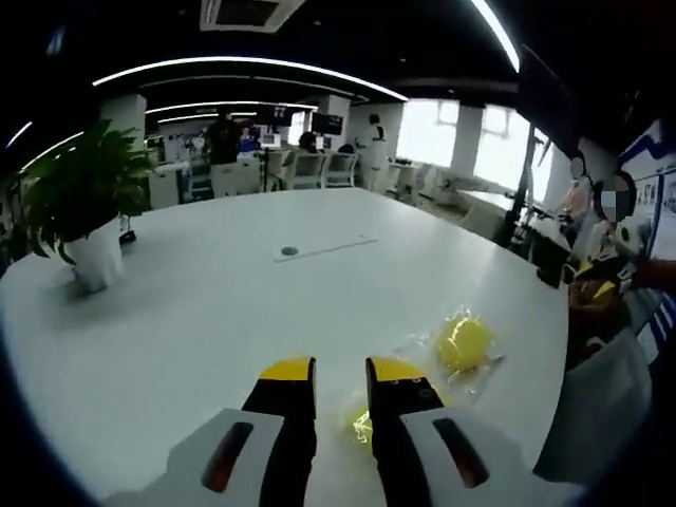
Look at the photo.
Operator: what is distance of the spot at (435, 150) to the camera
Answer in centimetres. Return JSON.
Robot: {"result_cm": 459.2}
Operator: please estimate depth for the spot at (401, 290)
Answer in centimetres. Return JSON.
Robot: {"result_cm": 40.5}
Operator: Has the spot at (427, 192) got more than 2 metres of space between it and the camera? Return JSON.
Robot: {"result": true}
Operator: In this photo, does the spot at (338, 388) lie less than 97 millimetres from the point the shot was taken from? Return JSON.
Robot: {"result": false}
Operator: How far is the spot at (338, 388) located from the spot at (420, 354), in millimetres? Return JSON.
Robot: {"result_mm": 124}
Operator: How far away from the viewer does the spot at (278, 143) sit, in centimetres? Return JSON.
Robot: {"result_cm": 304.6}
